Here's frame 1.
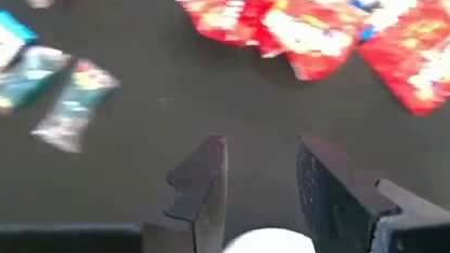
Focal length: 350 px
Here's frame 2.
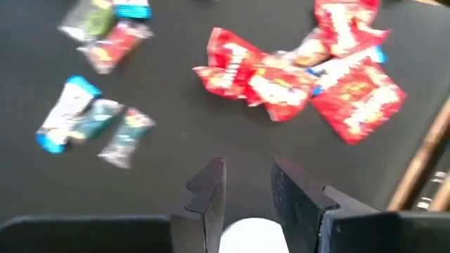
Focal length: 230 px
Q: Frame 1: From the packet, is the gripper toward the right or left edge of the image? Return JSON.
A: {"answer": "right"}
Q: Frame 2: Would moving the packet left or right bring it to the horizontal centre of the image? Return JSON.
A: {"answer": "right"}
